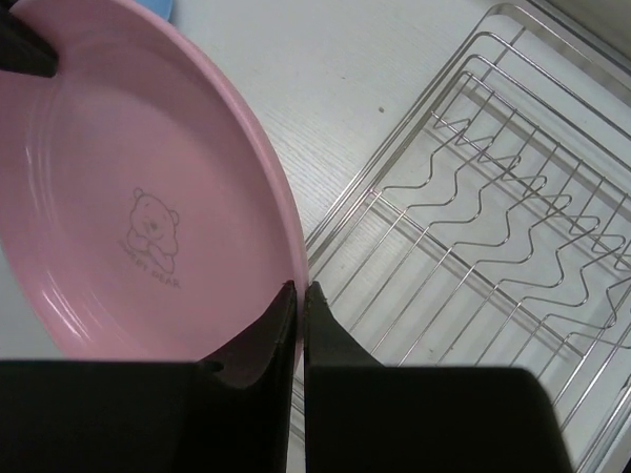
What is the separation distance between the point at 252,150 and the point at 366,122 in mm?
333

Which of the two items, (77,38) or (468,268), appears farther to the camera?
(468,268)

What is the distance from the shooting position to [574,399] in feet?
1.393

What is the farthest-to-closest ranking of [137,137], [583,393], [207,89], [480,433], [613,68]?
1. [613,68]
2. [583,393]
3. [137,137]
4. [207,89]
5. [480,433]

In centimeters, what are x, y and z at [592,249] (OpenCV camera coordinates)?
(30.3, 1.4, 44.1)

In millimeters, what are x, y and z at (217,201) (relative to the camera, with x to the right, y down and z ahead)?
(-41, -15, 174)

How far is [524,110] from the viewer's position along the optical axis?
46.1cm

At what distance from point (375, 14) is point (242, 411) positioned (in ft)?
1.674

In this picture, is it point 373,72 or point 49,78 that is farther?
point 373,72

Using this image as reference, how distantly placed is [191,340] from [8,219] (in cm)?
11.4

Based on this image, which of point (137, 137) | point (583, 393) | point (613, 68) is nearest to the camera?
point (137, 137)

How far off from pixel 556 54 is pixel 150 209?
1.622 ft

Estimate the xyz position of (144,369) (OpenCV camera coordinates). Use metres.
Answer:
(-0.014, 0.011, 0.033)

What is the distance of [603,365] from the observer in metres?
0.432

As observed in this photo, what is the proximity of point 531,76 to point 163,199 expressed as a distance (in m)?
0.453

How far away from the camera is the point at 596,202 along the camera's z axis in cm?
44.9

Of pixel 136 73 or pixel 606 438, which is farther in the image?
pixel 606 438

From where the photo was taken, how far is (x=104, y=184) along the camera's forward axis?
0.656 ft

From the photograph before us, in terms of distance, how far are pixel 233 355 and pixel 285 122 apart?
401 millimetres

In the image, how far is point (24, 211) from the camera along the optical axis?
21.5 cm

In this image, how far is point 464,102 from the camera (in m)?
0.460

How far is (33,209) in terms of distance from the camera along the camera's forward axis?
0.709 ft

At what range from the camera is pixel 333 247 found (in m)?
0.438
